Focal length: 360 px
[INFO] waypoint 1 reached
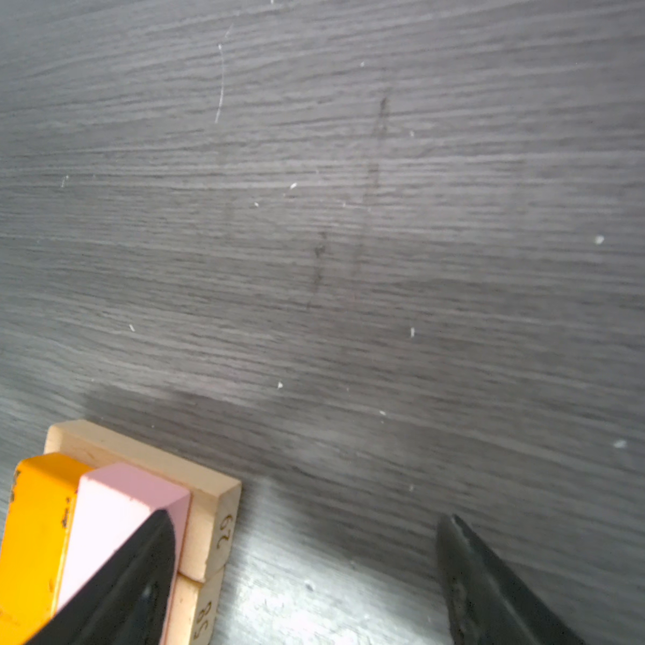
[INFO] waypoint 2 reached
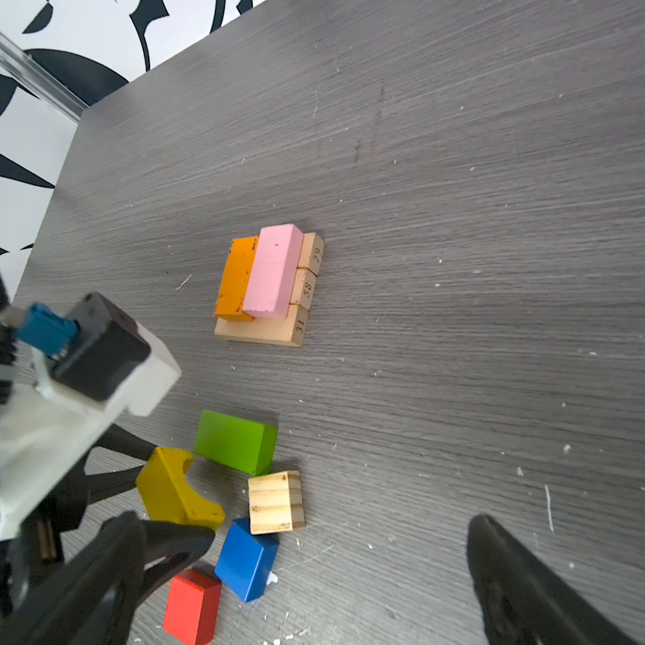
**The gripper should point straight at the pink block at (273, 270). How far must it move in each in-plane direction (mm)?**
19 millimetres to the left / 8 millimetres up.

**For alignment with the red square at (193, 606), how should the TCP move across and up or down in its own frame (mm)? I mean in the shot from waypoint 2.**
65 millimetres to the left / 154 millimetres down.

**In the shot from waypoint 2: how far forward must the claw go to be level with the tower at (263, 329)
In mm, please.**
Roughly 164 millimetres.

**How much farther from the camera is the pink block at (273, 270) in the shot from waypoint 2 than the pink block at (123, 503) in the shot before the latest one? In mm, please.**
146 millimetres.

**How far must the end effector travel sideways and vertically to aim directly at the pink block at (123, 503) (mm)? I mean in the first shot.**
49 millimetres to the left / 2 millimetres up.

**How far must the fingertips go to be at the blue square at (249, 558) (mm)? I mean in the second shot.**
Roughly 140 millimetres.

